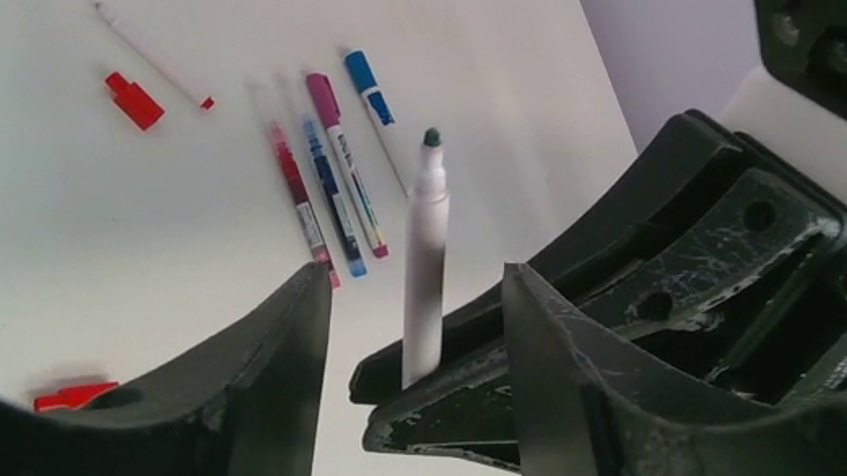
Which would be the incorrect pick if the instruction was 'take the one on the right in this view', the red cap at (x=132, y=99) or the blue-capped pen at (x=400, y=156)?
The red cap.
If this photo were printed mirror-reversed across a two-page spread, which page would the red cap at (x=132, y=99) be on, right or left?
Right.
